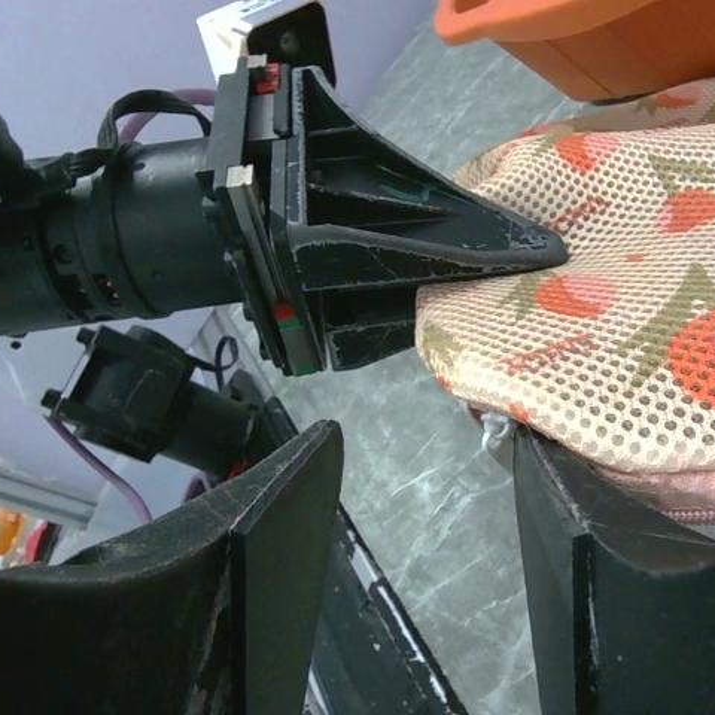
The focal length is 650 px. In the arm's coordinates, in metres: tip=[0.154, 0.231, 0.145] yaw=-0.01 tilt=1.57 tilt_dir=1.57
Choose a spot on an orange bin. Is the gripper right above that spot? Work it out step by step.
Orange bin: at (609, 48)
Going straight down, the gripper lands at: (713, 591)
Error right in the picture: about 0.041 m (measured parallel to the ground, though from here the point appears left of the landing spot)
Error up in the picture: about 0.258 m
Picture right, in the arm's axes = (cos(yaw), sin(yaw)) = (cos(-0.01), sin(-0.01)) = (1.000, -0.010)
Picture up, in the arm's axes = (-sin(yaw), cos(yaw)) = (0.010, 1.000)
Move = error right * picture right + error up * picture up = 0.041 * (1.000, -0.010) + 0.258 * (0.010, 1.000) = (0.044, 0.258) m
Target = tip + move = (0.154, 0.231) + (0.044, 0.258) = (0.198, 0.489) m
Length of the move = sqrt(0.044^2 + 0.258^2) = 0.262 m
Lined up (within 0.02 m)? 0.262 >= 0.02, so no
